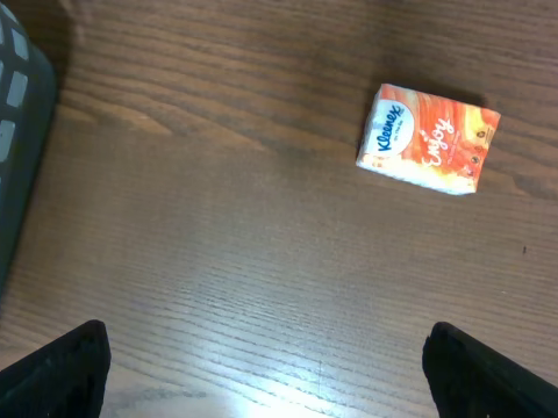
nearer item, the spot at pixel <438, 153> vs the spot at pixel <84, 264> - The spot at pixel <438, 153>.
camera-to-spot at pixel <330, 400> distance - 27 cm.
which nearer the spot at pixel <193, 323> vs the spot at pixel <34, 358> - The spot at pixel <34, 358>.
distance from camera to the spot at pixel <236, 150> - 27 cm.
the spot at pixel <84, 264> ↔ the spot at pixel <330, 400> distance - 21 cm.
sensor-to-spot at pixel <467, 49> distance - 26 cm.
